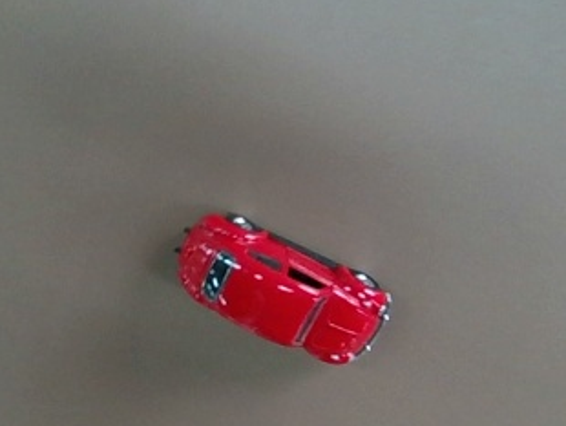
Does the camera see point (252,379) from a shorter distance than point (70,15)? (Y/N)
Answer:
N.
Tell me how far into the scene point (302,17) sits, measured from the camera. Report lengths in centimeters.
Answer:
26.8
Point (262,209) is less than 19 cm from camera, true? (Y/N)
Answer:
N.
Give the depth of point (340,229) relative to the camera. Report lengths in centimeters.
Answer:
29.0
Measure point (340,229) to point (209,187), straight line. Report lengths in centimeters.
Answer:
5.6
Please report the distance between the lens and point (209,187). Report lengths in centimeters.
Answer:
28.8
